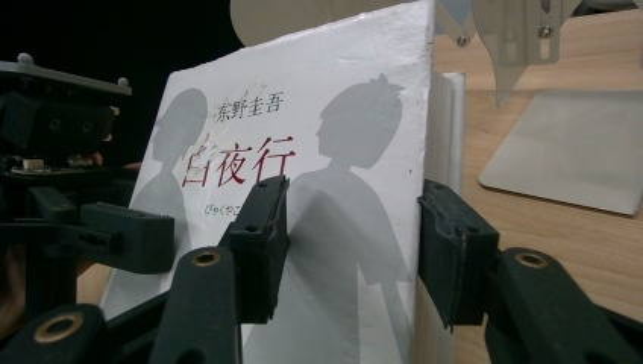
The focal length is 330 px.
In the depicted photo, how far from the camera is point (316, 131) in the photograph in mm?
108

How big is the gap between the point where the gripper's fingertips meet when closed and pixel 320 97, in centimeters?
3.7

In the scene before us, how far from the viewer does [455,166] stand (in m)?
0.108

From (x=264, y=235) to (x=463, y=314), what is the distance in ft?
0.147

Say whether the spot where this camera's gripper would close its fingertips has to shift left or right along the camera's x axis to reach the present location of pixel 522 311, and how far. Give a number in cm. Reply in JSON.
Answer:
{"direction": "right", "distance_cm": 2.4}

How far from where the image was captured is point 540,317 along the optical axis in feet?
0.161

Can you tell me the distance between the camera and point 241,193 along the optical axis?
11.8 cm

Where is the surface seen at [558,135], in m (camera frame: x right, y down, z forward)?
(0.172, -0.033, 0.236)

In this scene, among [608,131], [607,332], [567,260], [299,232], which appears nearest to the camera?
[607,332]

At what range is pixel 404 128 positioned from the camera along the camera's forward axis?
0.303 ft

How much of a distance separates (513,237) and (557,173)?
0.058 meters

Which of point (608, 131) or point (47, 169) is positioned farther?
point (608, 131)

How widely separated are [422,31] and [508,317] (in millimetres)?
82

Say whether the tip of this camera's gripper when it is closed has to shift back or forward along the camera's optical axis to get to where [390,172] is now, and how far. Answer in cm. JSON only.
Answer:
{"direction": "back", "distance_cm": 2.3}

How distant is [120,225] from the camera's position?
0.424ft

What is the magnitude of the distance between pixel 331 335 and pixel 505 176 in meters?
0.194

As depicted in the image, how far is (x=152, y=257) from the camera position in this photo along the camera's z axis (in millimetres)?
132

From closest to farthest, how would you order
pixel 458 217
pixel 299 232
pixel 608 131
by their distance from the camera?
pixel 458 217
pixel 299 232
pixel 608 131

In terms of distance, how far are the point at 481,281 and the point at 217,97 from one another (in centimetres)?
14.1

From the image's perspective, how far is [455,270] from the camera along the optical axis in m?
0.068

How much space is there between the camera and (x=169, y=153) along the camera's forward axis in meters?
0.168

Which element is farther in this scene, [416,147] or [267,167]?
[267,167]

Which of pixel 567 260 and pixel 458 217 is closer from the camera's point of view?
pixel 458 217

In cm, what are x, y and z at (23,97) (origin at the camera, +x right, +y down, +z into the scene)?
(-15.3, -4.3, 16.8)

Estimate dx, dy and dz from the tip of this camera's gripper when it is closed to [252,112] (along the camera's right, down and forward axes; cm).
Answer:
(-3.7, -3.5, 2.5)

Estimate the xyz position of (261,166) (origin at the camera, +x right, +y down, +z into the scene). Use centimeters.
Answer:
(-2.1, -0.6, 11.7)

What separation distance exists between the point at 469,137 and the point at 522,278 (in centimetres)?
24.2
